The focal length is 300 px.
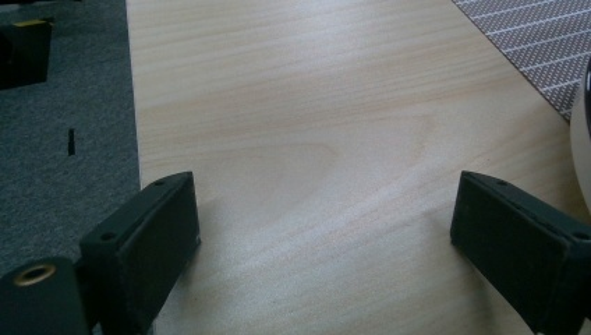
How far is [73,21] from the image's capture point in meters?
1.21

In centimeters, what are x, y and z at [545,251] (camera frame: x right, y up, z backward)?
(5.1, -1.7, -6.1)

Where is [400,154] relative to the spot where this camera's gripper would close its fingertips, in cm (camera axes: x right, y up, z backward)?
(3.1, 1.3, -0.2)

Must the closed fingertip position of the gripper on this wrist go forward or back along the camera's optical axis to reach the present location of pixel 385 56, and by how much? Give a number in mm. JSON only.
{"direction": "forward", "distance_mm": 27}

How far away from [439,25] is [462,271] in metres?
0.12

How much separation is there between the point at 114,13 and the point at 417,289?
60.38 inches

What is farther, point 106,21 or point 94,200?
point 106,21

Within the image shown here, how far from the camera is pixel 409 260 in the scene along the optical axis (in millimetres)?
97

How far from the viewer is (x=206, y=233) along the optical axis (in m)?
0.10

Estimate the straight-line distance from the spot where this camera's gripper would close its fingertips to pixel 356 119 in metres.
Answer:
0.03

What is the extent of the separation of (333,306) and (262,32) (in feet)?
0.41

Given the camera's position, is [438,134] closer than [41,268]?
No

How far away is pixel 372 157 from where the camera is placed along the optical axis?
0.378 feet

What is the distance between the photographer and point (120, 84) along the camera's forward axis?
104.9 centimetres

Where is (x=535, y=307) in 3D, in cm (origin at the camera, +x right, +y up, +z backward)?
(5.1, -3.0, -6.4)

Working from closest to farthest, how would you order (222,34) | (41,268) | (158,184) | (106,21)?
(41,268) < (158,184) < (222,34) < (106,21)

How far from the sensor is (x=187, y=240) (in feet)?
0.28

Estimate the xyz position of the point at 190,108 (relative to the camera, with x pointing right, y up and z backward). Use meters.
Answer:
(-0.044, 0.025, -0.126)

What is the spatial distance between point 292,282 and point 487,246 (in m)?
0.06

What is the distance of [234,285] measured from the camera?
93mm

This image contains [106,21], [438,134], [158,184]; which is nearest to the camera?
[158,184]

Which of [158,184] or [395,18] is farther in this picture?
[395,18]

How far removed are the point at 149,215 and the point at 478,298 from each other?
9.6 centimetres

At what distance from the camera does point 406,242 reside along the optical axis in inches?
3.93

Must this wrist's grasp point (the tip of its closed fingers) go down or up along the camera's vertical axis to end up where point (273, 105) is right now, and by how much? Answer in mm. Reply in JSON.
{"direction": "up", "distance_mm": 33}

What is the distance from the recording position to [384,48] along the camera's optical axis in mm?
144

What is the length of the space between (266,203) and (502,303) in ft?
0.26
